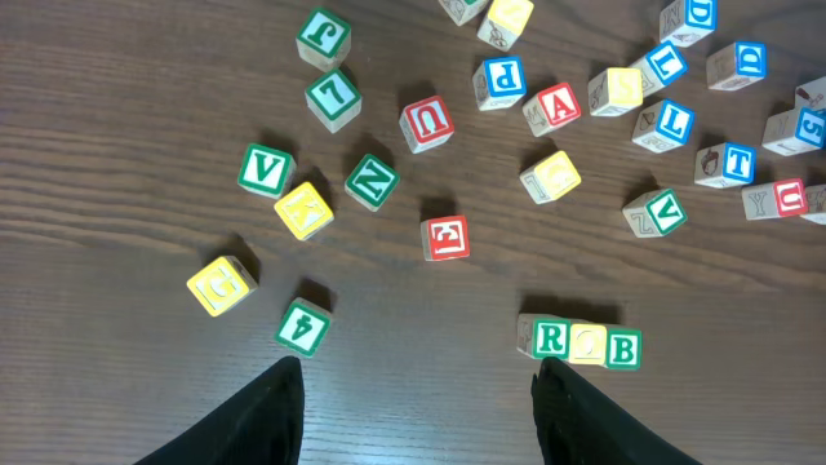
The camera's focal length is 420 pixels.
The width across the yellow block at [302, 208] works out to 0.03 meters.
A grasp on the red-lettered cube at [445, 243] requires a jaw opening of about 0.03 meters.
Relative to the camera, the yellow block at [302, 208] sits at a depth of 0.29 meters.
